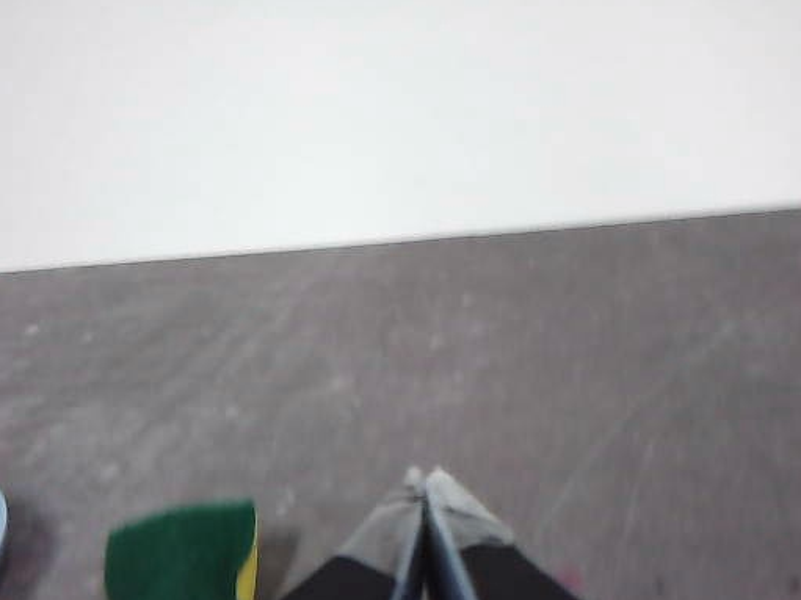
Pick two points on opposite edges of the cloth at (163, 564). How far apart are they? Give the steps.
True size: about 6.7 cm
Edges: (103, 566), (258, 561)
Apparent size = sqrt((258 - 103)^2 + (566 - 561)^2) = 155 px
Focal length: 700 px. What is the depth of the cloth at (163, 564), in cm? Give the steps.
Depth = focal length * true size / apparent size = 700 * 6.7 / 155 = 30.3 cm
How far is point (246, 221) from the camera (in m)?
0.816
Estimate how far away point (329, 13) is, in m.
0.707
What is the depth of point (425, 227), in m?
0.789
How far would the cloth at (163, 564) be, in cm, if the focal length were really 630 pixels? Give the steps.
Depth = focal length * true size / apparent size = 630 * 6.7 / 155 = 27.2 cm
